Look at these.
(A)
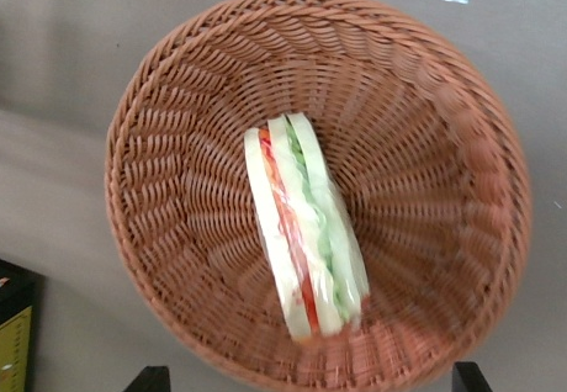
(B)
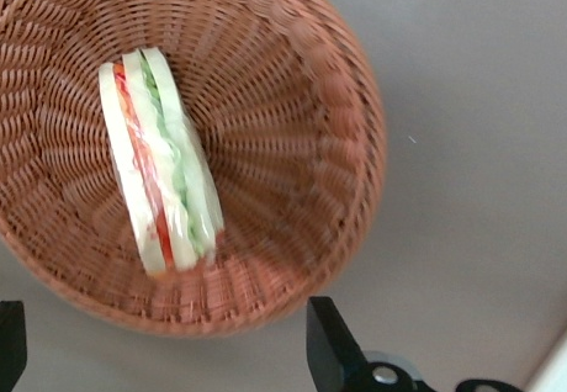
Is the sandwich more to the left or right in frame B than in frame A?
left
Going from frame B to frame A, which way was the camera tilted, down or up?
up
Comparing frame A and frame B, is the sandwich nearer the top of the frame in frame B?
yes
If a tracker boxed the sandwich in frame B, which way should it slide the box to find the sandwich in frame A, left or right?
right
